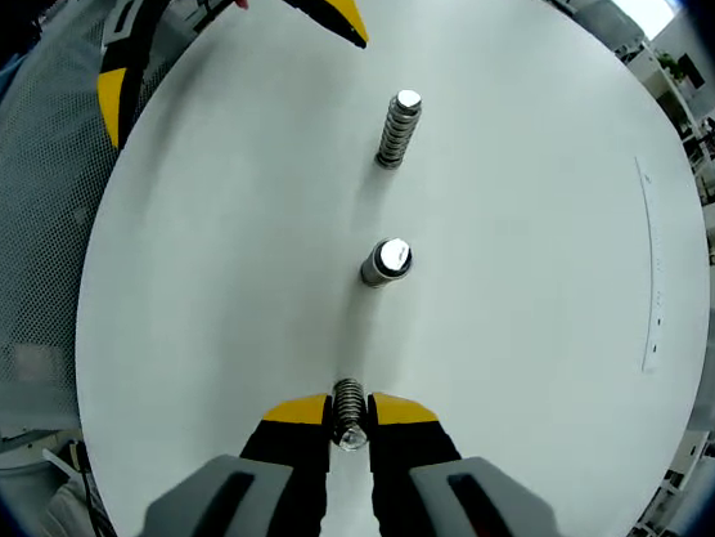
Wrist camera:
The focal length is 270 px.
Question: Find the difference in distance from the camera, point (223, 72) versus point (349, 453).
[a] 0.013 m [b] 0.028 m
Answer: b

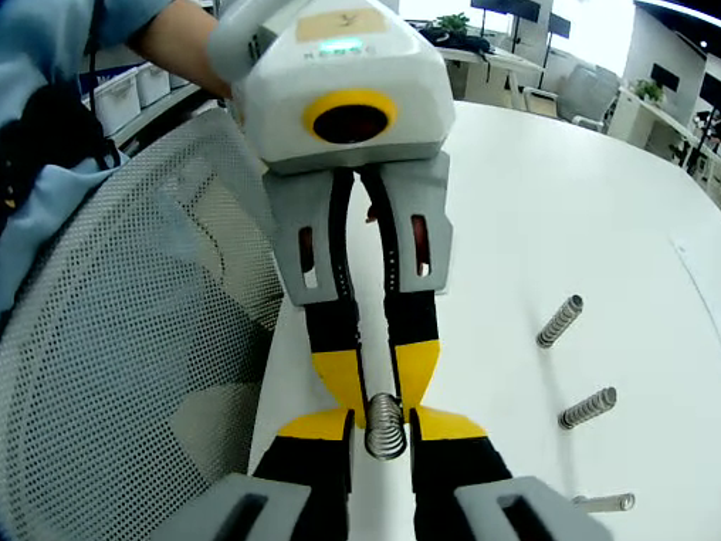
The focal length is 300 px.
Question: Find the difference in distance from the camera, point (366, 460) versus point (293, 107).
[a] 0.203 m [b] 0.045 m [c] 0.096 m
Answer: c

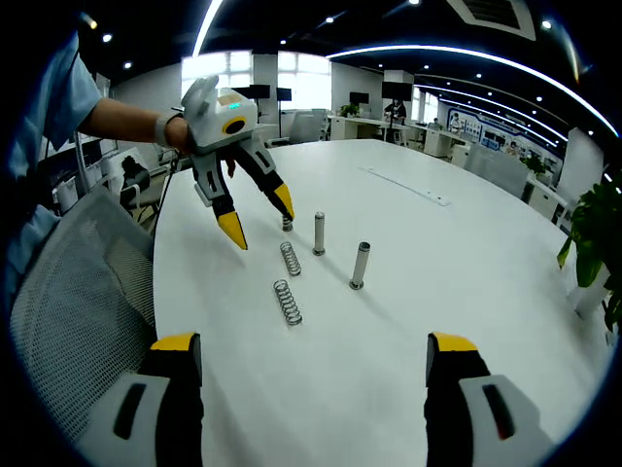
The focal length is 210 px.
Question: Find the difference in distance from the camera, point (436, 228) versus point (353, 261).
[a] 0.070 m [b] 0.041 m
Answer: a

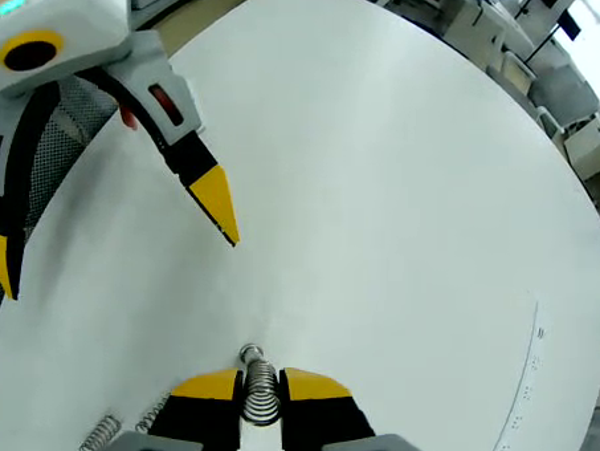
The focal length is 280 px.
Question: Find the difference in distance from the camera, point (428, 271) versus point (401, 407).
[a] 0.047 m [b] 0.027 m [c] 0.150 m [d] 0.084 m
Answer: a

